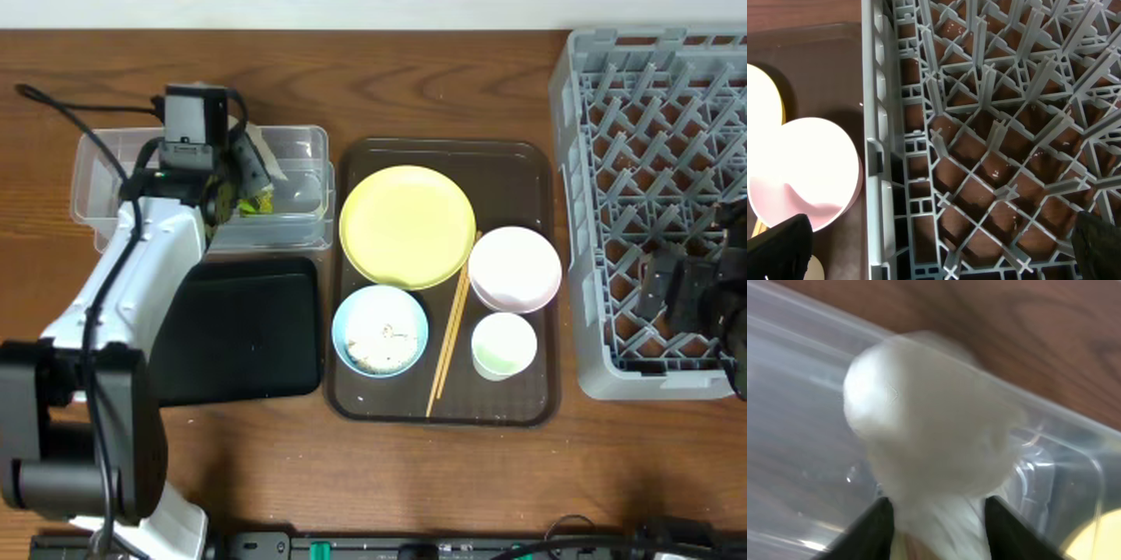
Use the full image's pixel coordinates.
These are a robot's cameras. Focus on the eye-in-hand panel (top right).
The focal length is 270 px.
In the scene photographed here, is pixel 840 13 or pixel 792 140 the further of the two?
pixel 840 13

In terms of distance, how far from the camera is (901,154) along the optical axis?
0.282 meters

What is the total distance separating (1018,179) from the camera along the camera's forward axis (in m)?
0.285

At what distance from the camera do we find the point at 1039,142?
279mm

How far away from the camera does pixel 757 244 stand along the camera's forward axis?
0.070 m

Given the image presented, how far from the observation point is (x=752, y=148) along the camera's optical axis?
0.331m

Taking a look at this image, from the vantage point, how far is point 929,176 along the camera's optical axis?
0.292 metres

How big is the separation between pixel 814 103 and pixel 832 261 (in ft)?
0.631

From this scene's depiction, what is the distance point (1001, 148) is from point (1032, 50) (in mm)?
127

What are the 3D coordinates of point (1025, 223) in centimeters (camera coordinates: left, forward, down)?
(-9.6, 27.4, 8.7)

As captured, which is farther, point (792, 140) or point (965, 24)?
point (965, 24)

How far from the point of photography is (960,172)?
294 millimetres

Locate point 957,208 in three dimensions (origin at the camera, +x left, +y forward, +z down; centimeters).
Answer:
(-2.5, 27.9, 7.3)

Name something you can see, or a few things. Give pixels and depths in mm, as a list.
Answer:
- pinkish bowl (801, 164): 304 mm

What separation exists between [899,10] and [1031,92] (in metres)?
0.201

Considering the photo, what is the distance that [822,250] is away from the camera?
291 millimetres

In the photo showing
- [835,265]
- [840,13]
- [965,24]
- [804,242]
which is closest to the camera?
[804,242]

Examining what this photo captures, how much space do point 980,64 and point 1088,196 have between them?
0.184m
